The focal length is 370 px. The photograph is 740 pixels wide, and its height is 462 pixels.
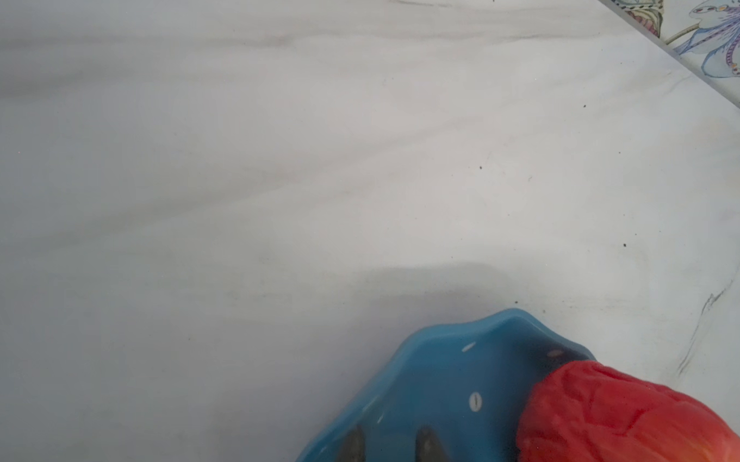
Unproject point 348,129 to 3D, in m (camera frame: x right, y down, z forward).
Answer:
(-0.008, -0.040, 0.155)

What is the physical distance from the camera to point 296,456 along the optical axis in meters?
0.12

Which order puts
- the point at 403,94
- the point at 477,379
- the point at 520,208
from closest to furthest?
the point at 477,379
the point at 403,94
the point at 520,208

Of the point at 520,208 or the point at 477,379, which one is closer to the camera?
the point at 477,379

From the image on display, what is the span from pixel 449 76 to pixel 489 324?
0.12m

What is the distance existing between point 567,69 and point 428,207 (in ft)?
0.53

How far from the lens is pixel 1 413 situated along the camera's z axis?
3.69 inches

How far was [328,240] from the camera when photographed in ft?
0.46

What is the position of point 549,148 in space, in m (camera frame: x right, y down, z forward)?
(0.110, -0.047, 0.217)

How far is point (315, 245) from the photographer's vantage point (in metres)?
0.14

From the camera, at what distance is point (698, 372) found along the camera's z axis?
10.04 inches

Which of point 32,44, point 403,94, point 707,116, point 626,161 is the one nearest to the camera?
point 32,44

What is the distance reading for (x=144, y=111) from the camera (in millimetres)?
122

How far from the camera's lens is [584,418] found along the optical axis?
4.69 inches

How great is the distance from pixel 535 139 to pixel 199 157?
0.585ft

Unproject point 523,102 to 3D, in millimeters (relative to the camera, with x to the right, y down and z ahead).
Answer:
(91, -71, 213)

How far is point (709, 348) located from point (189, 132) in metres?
0.38

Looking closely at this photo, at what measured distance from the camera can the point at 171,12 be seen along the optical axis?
132mm

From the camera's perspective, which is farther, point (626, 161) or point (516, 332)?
point (626, 161)

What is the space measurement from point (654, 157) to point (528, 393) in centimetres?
23.5

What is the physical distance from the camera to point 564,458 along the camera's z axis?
0.11m

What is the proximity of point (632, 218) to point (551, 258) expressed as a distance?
0.10 meters

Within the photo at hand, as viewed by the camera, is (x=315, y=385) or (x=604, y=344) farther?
(x=604, y=344)
